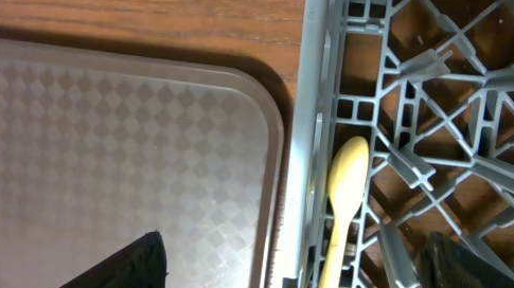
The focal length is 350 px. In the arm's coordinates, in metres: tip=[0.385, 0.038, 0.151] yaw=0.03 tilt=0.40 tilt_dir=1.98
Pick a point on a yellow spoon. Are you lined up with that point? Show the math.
Yellow spoon: pixel (348, 175)
Spot straight below the gripper: (310, 204)
Offset right in the image ≈ 0.017 m
Offset up in the image ≈ 0.003 m
Image right, in the arm's axes = (cos(yaw), sin(yaw)) = (cos(0.03), sin(0.03)) = (1.000, 0.030)
Image up, in the arm's axes = (-sin(yaw), cos(yaw)) = (-0.030, 1.000)
Move = offset right × image right + offset up × image up = 0.017 × (1.000, 0.030) + 0.003 × (-0.030, 1.000) = (0.017, 0.004) m
Goal = tip + move = (0.385, 0.038) + (0.017, 0.004) = (0.402, 0.042) m
Distance to move = √(0.017² + 0.004²) = 0.017 m
Lined up (within 0.02 m)? 0.017 < 0.02, so yes
